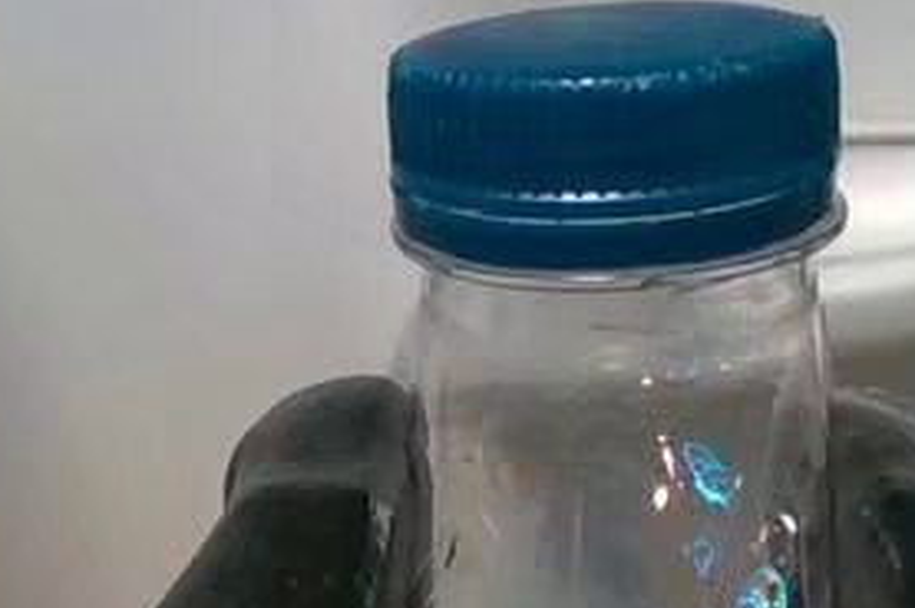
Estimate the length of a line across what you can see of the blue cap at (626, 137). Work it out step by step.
True size ≈ 2.7 cm
Edge pixels: (392, 149), (841, 127)
Size in the image = √((841 − 392)² + (149 − 127)²) = 450 px
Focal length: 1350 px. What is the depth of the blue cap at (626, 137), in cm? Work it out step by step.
Depth = focal length × true size ÷ size in the image = 1350 × 2.7 ÷ 450 = 8.1 cm
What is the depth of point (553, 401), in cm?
8.6
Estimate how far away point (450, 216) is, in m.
0.080
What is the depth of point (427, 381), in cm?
9.0
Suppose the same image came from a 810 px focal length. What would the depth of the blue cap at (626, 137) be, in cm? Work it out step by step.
Depth = focal length × true size ÷ size in the image = 810 × 2.7 ÷ 450 = 4.9 cm
